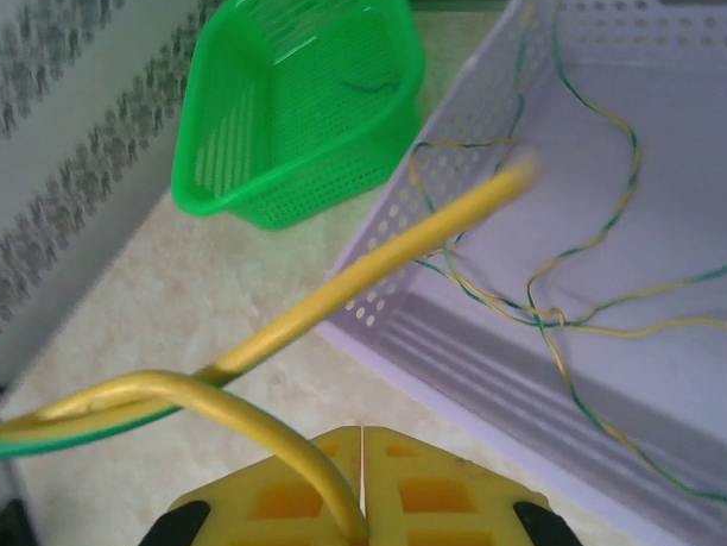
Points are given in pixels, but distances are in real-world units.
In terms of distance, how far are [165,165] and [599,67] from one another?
23.12 inches

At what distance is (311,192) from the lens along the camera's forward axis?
1.418 feet

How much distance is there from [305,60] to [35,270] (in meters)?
0.467

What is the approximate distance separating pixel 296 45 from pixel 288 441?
68.4 cm

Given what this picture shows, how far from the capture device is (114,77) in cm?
61.7

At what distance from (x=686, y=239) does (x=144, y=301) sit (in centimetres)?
53.9

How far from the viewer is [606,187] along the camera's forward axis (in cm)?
34.3

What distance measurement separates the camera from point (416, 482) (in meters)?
0.071

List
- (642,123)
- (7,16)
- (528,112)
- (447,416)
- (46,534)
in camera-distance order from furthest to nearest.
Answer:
1. (7,16)
2. (46,534)
3. (528,112)
4. (642,123)
5. (447,416)

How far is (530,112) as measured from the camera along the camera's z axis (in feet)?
1.336

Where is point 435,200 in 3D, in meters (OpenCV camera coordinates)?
(0.057, -0.057, 0.371)

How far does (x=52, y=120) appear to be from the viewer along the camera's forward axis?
23.08 inches

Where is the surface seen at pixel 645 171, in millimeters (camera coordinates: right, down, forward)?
(202, -73, 333)

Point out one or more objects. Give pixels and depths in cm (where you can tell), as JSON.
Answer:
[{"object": "lavender basket", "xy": [516, 376], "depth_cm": 31.2}, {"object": "thick-looking yellow cable", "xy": [373, 273]}]

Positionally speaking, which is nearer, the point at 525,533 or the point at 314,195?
the point at 525,533

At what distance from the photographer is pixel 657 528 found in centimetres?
17.9

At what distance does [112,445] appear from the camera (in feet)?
1.534

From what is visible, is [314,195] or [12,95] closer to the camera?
[314,195]
